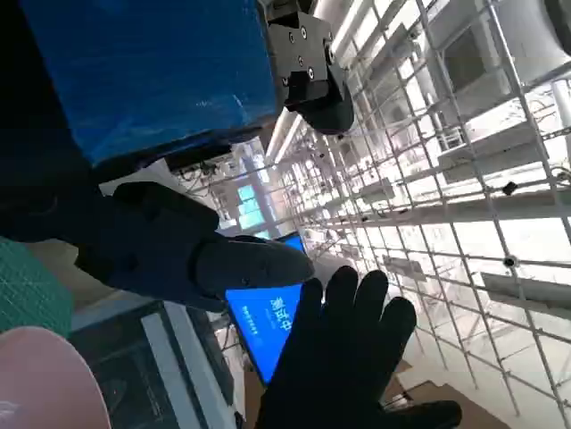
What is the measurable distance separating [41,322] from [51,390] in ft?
0.544

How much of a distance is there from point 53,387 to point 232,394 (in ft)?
3.538

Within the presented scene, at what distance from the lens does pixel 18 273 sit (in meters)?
0.442

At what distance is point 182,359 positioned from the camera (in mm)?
1086

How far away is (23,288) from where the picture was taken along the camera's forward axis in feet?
1.449

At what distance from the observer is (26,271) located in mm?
460

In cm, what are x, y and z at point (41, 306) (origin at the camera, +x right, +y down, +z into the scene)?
(-32.7, 12.0, 46.7)

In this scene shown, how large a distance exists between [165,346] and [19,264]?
71.6cm

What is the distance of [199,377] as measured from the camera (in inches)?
42.58

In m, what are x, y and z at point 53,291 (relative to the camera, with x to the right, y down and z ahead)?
(-0.338, 0.110, 0.509)

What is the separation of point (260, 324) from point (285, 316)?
0.102 m

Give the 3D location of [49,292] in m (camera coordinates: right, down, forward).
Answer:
(-0.337, 0.109, 0.498)

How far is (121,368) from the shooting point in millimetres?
1195

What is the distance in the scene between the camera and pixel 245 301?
4.186 feet

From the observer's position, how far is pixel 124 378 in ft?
3.919

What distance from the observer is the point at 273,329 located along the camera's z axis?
4.300 ft
